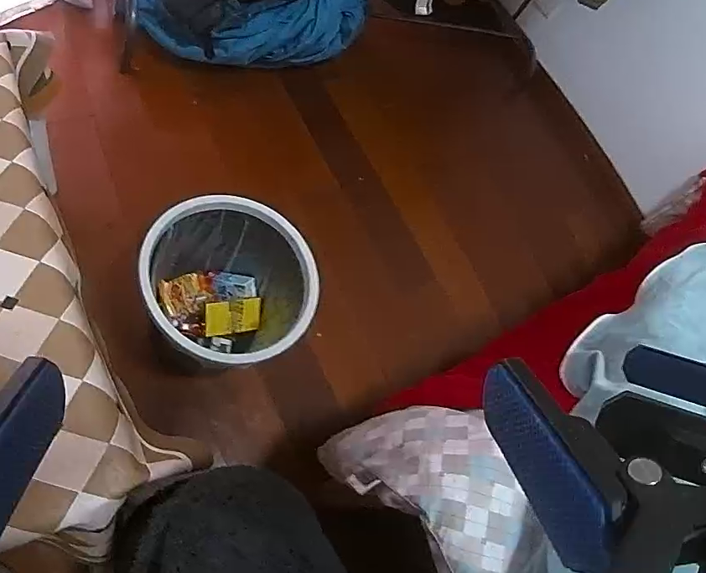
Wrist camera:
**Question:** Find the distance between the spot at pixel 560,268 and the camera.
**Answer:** 1402 millimetres.

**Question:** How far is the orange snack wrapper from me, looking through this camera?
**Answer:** 751 millimetres.

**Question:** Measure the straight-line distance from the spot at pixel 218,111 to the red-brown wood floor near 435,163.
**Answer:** 583 millimetres.

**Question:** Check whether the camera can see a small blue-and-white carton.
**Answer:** Yes.

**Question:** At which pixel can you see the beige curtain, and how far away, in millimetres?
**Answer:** Not visible.

